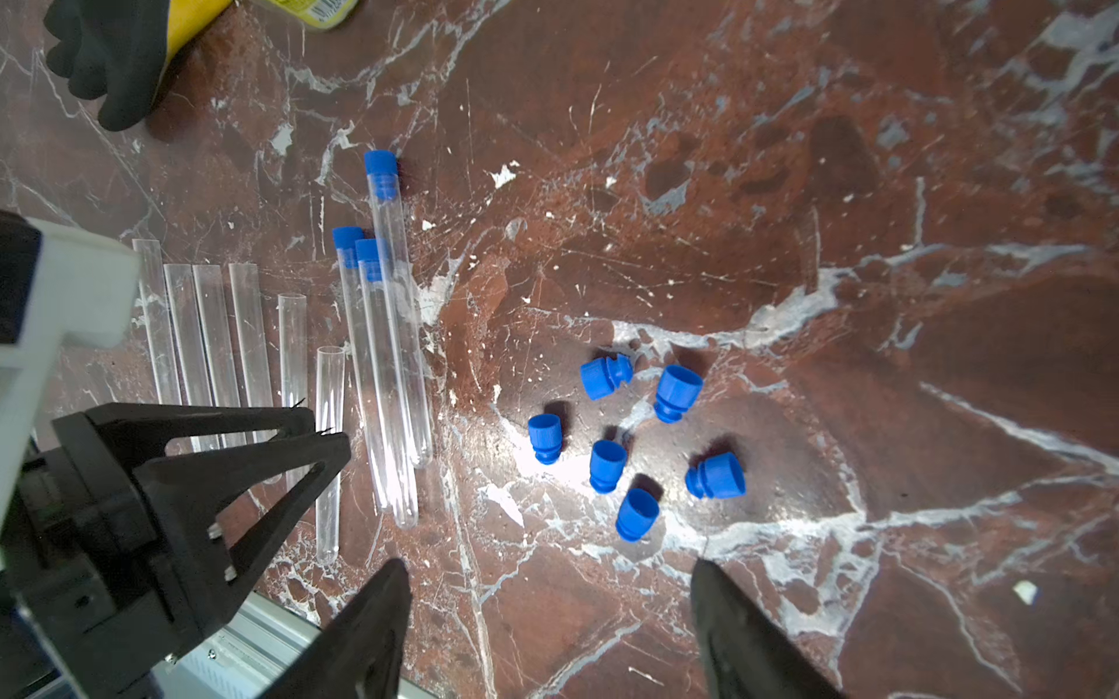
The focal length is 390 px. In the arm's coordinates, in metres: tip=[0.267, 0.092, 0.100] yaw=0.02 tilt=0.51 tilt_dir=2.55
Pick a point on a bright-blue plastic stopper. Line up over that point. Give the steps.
Bright-blue plastic stopper: at (717, 479)
Where the gripper would land: (634, 434)
Gap right in the image: about 0.036 m
Gap up in the image: about -0.007 m
Image right, in the arm's axes = (cos(yaw), sin(yaw)) = (cos(0.02), sin(0.02)) = (1.000, 0.020)
Image up, in the arm's axes = (-sin(yaw), cos(yaw)) = (-0.020, 1.000)
Move = gap right * image right + gap up * image up = 0.036 * (1.000, 0.020) + (-0.007) * (-0.020, 1.000) = (0.036, -0.006) m
Goal = tip + move = (0.267, 0.092) + (0.036, -0.006) = (0.303, 0.086) m
Distance to move = sqrt(0.036^2 + (-0.006)^2) = 0.036 m
Lined up to begin with (within 0.02 m)? 0.036 >= 0.02, so no
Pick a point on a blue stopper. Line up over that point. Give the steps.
Blue stopper: at (682, 384)
Where the gripper would land: (634, 434)
Gap right in the image: about 0.021 m
Gap up in the image: about 0.028 m
Image right, in the arm's axes = (cos(yaw), sin(yaw)) = (cos(0.02), sin(0.02)) = (1.000, 0.020)
Image up, in the arm's axes = (-sin(yaw), cos(yaw)) = (-0.020, 1.000)
Move = gap right * image right + gap up * image up = 0.021 * (1.000, 0.020) + 0.028 * (-0.020, 1.000) = (0.020, 0.028) m
Goal = tip + move = (0.267, 0.092) + (0.020, 0.028) = (0.287, 0.120) m
Distance to move = sqrt(0.020^2 + 0.028^2) = 0.034 m
Lined up to begin with (within 0.02 m)? 0.034 >= 0.02, so no
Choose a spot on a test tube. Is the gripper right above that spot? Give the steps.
Test tube: at (390, 231)
Where the gripper would land: (634, 434)
Gap right in the image: about -0.131 m
Gap up in the image: about 0.087 m
Image right, in the arm's axes = (cos(yaw), sin(yaw)) = (cos(0.02), sin(0.02)) = (1.000, 0.020)
Image up, in the arm's axes = (-sin(yaw), cos(yaw)) = (-0.020, 1.000)
Move = gap right * image right + gap up * image up = -0.131 * (1.000, 0.020) + 0.087 * (-0.020, 1.000) = (-0.133, 0.084) m
Goal = tip + move = (0.267, 0.092) + (-0.133, 0.084) = (0.134, 0.176) m
Distance to move = sqrt((-0.133)^2 + 0.084^2) = 0.157 m
Lined up (within 0.02 m)? 0.157 >= 0.02, so no
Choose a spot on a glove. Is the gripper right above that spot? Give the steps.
Glove: at (122, 39)
Where the gripper would land: (634, 434)
Gap right in the image: about -0.326 m
Gap up in the image: about 0.202 m
Image right, in the arm's axes = (cos(yaw), sin(yaw)) = (cos(0.02), sin(0.02)) = (1.000, 0.020)
Image up, in the arm's axes = (-sin(yaw), cos(yaw)) = (-0.020, 1.000)
Move = gap right * image right + gap up * image up = -0.326 * (1.000, 0.020) + 0.202 * (-0.020, 1.000) = (-0.330, 0.195) m
Goal = tip + move = (0.267, 0.092) + (-0.330, 0.195) = (-0.063, 0.287) m
Distance to move = sqrt((-0.330)^2 + 0.195^2) = 0.383 m
Lined up (within 0.02 m)? 0.383 >= 0.02, so no
